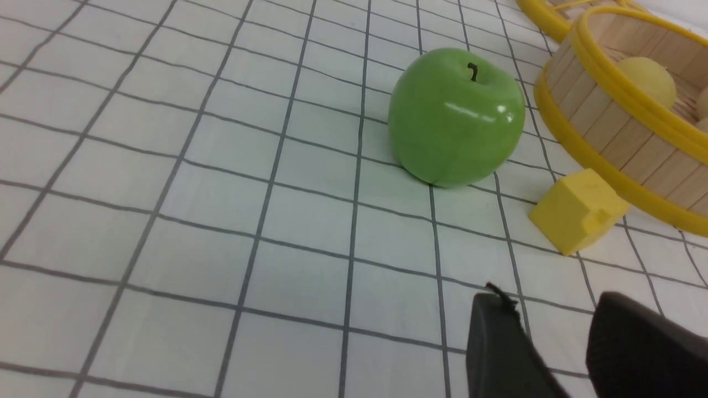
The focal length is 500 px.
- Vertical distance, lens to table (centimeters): 19.2
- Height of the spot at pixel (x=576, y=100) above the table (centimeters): 3.1
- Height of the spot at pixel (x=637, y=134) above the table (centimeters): 4.4
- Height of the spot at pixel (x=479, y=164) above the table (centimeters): 3.4
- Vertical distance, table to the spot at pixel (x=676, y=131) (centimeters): 5.9
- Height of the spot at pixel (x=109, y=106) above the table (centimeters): 0.0
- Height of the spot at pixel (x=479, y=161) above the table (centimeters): 3.6
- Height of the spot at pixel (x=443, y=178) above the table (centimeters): 1.6
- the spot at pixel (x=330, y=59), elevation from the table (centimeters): 0.0
